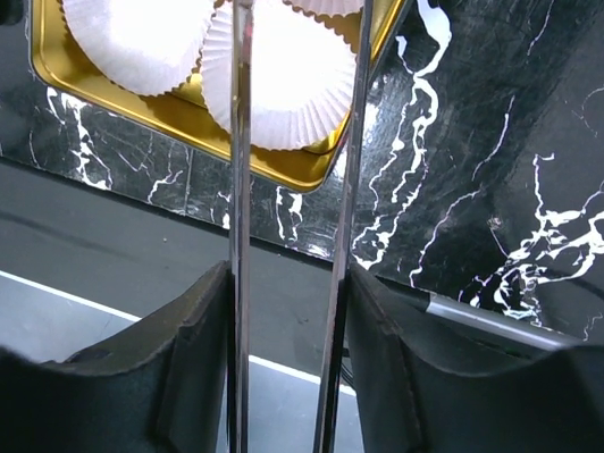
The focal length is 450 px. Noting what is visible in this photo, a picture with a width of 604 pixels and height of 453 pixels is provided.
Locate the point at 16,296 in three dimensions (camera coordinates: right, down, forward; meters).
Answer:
(-0.277, 0.068, 0.423)

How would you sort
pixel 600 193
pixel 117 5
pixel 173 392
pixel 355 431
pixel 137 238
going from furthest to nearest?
pixel 355 431
pixel 137 238
pixel 600 193
pixel 117 5
pixel 173 392

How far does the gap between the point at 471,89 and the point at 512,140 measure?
1.58 inches

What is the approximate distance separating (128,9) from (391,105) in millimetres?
156

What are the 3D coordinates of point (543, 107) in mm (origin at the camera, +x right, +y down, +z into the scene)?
(133, -66, 245)

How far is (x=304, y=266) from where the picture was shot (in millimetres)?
336

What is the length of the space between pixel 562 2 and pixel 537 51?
24 millimetres

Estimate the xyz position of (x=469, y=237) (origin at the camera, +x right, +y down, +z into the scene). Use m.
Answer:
(0.112, 0.007, 0.299)

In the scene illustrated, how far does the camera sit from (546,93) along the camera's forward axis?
0.789 ft

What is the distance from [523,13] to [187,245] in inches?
10.53

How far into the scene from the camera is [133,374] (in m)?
0.060

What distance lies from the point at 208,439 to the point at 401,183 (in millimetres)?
214

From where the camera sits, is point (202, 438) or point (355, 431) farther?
point (355, 431)

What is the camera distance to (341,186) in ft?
0.971

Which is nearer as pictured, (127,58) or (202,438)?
(202,438)

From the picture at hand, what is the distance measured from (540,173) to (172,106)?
0.736 feet

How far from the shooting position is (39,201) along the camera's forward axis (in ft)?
1.150

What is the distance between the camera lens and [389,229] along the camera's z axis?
0.308 metres

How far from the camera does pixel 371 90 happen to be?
0.257 metres

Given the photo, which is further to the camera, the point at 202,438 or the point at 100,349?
the point at 202,438

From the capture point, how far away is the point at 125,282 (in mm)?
382

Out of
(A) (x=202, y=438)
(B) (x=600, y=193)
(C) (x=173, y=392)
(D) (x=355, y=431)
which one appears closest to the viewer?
(C) (x=173, y=392)

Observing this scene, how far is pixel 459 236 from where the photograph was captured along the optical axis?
11.83 inches
